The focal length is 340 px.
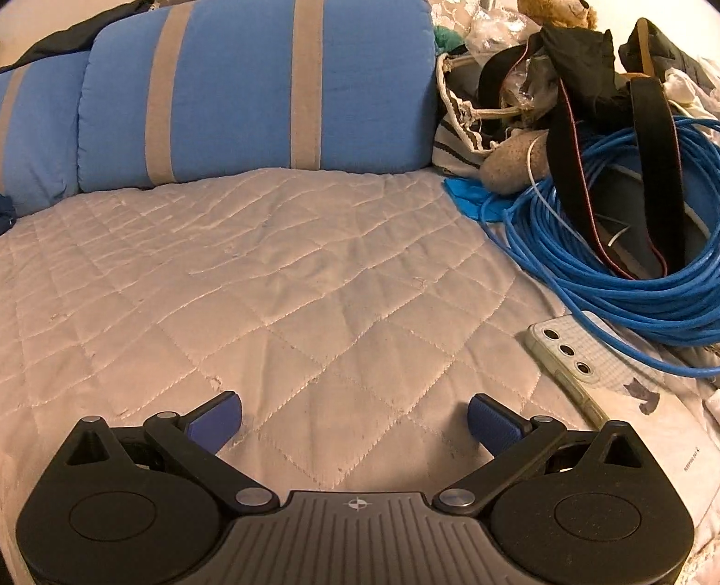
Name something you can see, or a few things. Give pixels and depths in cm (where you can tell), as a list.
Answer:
- garment (0, 212)
- pillows (250, 84): 40.2 cm
- cable (613, 292)

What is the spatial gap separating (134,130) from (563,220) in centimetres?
56.0

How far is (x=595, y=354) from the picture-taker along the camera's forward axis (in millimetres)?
179

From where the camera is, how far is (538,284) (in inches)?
10.14

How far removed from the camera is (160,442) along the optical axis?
0.069 m

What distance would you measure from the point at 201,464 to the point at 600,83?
1.763 feet

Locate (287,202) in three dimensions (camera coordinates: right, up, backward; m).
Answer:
(-0.073, 0.091, -0.345)

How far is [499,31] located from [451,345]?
20.08 inches

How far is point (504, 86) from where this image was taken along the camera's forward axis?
37.9 cm

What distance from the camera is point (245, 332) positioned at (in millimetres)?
185

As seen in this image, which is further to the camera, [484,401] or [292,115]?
[292,115]

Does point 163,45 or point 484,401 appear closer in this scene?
point 484,401

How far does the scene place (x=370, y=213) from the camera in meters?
0.341

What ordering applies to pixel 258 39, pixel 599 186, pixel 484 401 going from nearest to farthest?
1. pixel 484 401
2. pixel 599 186
3. pixel 258 39

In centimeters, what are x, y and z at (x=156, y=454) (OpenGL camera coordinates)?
(-5.3, -4.1, -7.3)

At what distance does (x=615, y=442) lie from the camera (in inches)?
2.67

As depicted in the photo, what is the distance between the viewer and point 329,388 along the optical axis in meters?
0.160

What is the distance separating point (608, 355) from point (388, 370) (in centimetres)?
14.1
